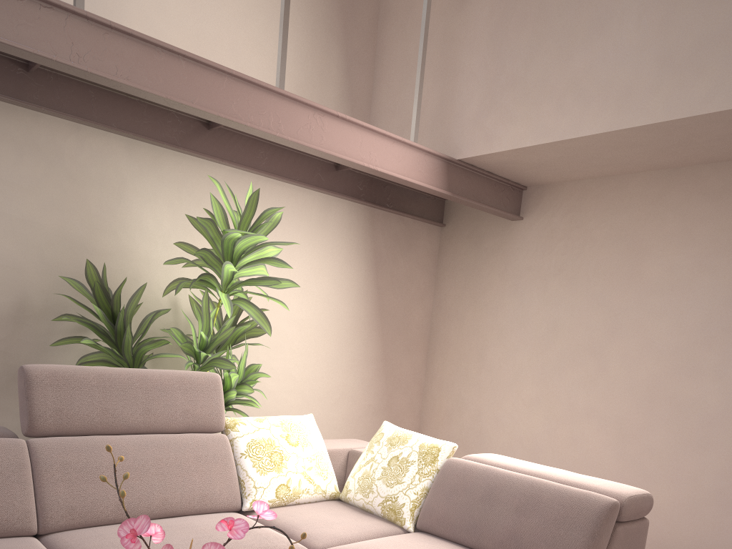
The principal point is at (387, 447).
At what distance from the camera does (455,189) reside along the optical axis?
12.6 feet

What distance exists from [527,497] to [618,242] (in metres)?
2.10

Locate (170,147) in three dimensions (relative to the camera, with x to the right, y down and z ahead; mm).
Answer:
(-1119, -1544, 3335)

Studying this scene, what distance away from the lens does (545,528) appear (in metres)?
2.32

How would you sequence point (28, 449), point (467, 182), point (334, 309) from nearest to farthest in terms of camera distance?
1. point (28, 449)
2. point (467, 182)
3. point (334, 309)

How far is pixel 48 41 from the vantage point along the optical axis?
2.33m

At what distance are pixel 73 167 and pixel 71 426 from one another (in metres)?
1.48

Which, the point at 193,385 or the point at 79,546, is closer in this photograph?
the point at 79,546

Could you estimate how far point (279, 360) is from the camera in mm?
4056

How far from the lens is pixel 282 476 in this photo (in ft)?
9.30

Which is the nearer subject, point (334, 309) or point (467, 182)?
point (467, 182)

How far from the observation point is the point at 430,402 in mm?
4922

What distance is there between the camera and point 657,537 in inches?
145

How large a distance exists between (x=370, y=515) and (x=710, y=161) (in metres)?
2.55

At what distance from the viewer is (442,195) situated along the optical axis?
379 cm

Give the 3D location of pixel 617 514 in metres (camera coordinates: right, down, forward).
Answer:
(0.81, 0.23, 2.28)

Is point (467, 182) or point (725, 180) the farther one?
point (467, 182)

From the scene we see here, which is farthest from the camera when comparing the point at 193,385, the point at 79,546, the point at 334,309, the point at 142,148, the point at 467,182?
the point at 334,309

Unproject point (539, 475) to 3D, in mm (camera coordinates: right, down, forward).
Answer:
(598, 111, 2562)

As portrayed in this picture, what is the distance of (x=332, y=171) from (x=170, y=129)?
1054mm

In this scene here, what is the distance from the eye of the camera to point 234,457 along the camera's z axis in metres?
2.81

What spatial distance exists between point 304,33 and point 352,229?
114 cm

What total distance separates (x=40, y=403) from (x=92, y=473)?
31 centimetres
